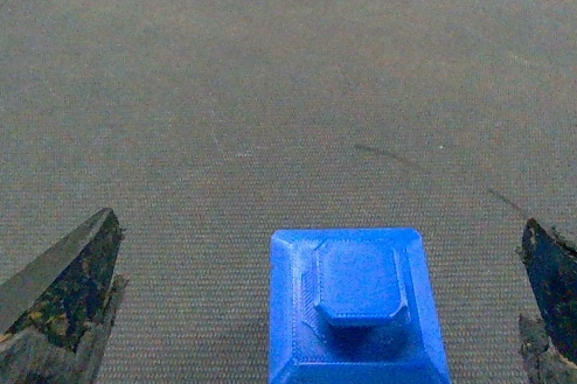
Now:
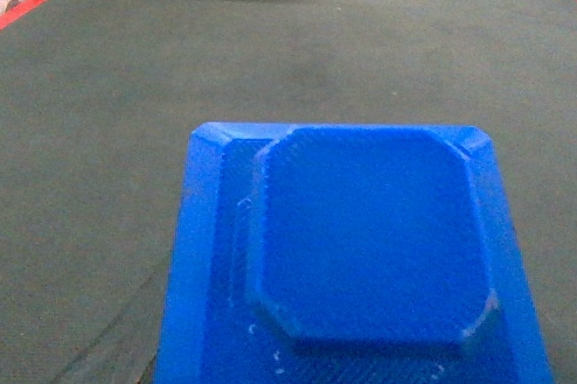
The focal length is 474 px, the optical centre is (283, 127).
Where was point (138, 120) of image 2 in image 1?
[16, 25]
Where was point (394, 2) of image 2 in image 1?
out of view
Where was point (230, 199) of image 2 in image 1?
moved
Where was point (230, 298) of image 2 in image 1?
moved
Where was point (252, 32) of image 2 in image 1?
out of view
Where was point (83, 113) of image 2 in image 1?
out of view
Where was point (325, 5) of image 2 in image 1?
out of view
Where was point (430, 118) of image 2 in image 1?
out of view
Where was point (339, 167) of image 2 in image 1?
moved
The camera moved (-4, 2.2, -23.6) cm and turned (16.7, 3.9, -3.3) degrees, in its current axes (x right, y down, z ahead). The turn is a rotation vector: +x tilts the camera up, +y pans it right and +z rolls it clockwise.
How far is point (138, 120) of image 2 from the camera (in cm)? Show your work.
Match in image 1: (16, 25)
Lens distortion: small
Without the rotation = (16, 25) rotated by (-16.7, -3.9, 3.3) degrees = (-19, 147)
Parallax in x = -19 - 138 = -157 px
Pixels from centre = -19 - 283 = -302 px
Depth = (focal length * move right - pixels from centre * move ahead) / parallax = (474 * (-4) - (-302) * (-23.6)) / (-157) = (-1896 - 7127.2) / (-157) = -9023.2 / (-157) = 57.5 cm
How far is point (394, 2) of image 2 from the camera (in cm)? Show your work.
Match in image 1: out of view, so can't triangulate
Depth by eye: about 109.4 cm
